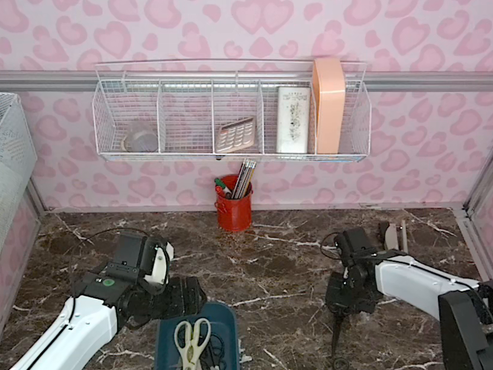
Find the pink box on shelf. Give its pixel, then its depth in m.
(329, 85), 0.826 m
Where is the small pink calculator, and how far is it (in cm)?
(235, 136), 96.1 cm
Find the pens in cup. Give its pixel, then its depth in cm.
(245, 176), 113.9 cm
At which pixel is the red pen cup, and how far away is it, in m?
(232, 215), 1.174 m
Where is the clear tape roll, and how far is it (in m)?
(138, 141), 0.945 m
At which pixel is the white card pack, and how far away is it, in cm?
(293, 103), 93.4 cm
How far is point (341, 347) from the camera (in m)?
0.974
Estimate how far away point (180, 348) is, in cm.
94.6
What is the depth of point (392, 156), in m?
1.158
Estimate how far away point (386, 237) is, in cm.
113.9
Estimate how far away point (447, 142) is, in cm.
112.2
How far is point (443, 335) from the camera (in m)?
0.583
